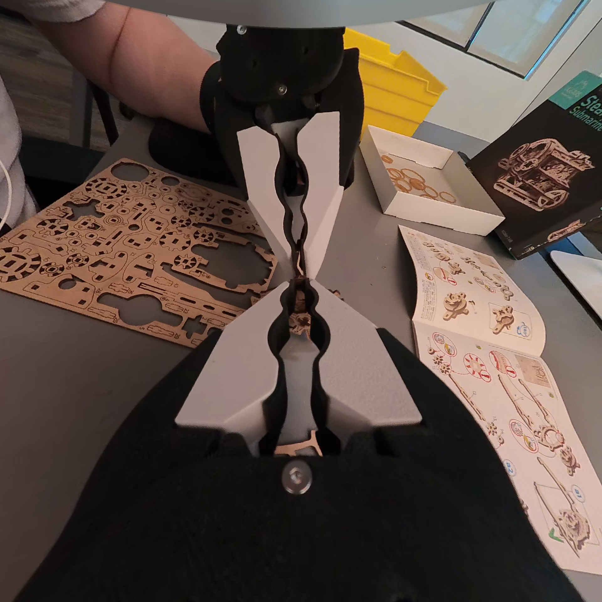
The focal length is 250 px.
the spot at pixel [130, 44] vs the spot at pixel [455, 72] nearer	The spot at pixel [130, 44]
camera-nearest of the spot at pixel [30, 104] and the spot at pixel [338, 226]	The spot at pixel [338, 226]
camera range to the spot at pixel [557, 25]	215.3 centimeters
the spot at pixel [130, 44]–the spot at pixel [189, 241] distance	21.9 centimeters
